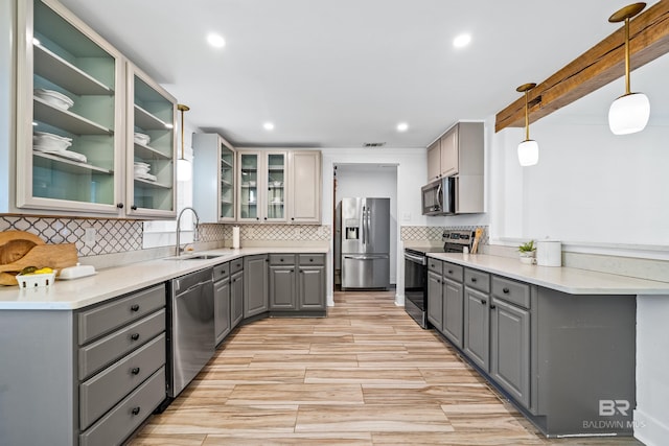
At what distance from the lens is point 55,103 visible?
1575 millimetres

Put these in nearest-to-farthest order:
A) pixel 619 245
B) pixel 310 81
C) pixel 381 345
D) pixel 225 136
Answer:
pixel 619 245, pixel 310 81, pixel 381 345, pixel 225 136

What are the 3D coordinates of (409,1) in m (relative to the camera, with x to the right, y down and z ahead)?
(0.40, -1.19, 1.66)

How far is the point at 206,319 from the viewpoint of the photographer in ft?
8.13

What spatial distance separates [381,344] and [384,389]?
2.82 ft

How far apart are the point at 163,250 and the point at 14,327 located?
5.89 feet

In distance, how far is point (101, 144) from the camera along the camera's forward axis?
1.91 metres

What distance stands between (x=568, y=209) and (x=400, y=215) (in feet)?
6.78

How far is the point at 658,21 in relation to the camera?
1635 millimetres

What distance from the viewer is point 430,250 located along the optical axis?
13.1 ft

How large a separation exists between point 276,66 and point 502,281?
88.5 inches

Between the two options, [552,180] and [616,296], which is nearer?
[616,296]

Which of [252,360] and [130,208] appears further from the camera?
[252,360]

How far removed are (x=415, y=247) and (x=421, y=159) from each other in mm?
1349

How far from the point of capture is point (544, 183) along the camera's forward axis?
318cm

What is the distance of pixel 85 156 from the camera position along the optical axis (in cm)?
180

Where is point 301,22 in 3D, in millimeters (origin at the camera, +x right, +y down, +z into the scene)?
(-195, -1190, 1825)

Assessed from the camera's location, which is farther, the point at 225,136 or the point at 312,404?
the point at 225,136

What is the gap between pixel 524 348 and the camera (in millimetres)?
1853

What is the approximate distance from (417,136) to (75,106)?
3.53 m

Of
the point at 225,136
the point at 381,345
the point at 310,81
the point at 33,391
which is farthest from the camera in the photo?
the point at 225,136

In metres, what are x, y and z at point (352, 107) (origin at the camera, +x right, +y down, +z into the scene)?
(0.18, -1.16, 3.09)

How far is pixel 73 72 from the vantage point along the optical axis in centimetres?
169
